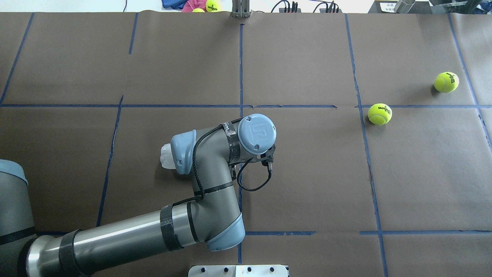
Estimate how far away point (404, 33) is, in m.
1.016
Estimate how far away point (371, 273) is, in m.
0.722
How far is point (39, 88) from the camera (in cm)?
91.3
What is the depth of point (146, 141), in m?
0.855
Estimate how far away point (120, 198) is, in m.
0.789
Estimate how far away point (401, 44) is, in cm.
98.9
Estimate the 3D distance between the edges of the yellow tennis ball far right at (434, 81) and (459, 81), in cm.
6.6
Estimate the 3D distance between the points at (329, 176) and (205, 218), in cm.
47.6
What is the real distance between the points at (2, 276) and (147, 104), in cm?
58.2
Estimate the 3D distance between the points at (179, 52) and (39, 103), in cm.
49.3
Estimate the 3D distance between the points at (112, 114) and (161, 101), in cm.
16.4
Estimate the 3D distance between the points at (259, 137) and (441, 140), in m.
0.697
